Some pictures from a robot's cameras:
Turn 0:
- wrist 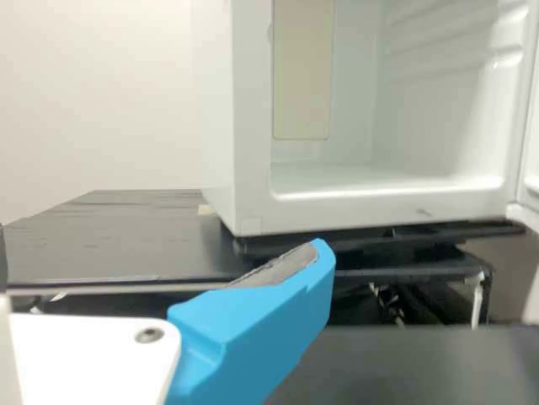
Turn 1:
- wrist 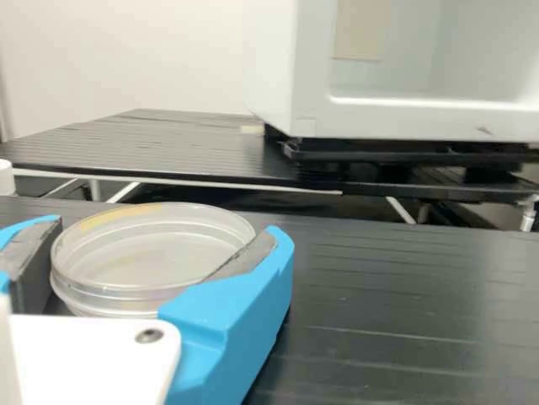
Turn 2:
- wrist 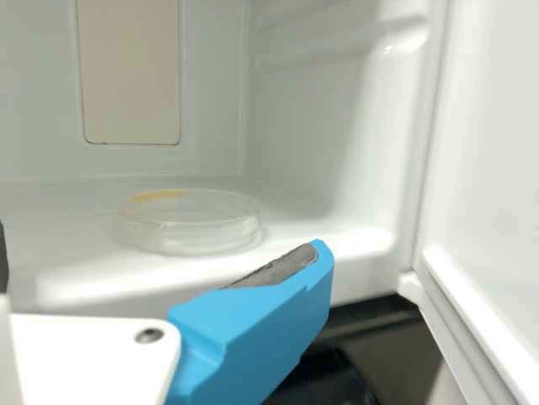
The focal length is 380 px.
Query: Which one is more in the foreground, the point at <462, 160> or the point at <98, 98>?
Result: The point at <462, 160>.
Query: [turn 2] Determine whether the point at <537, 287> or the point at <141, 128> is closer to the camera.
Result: The point at <537, 287>.
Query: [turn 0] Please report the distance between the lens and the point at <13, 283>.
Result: 15.0 inches.
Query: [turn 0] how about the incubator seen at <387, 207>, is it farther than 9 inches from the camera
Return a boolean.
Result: True
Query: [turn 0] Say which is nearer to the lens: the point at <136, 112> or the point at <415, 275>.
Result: The point at <415, 275>.
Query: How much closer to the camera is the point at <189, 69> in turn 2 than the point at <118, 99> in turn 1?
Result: 21.6 inches.
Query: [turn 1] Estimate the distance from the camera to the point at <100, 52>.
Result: 37.4 inches.
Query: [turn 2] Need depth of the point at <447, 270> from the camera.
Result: 8.6 inches.
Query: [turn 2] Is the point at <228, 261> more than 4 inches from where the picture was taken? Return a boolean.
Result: True
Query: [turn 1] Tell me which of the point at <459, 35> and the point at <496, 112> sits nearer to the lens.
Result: The point at <496, 112>.
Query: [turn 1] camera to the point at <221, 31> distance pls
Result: 36.7 inches.
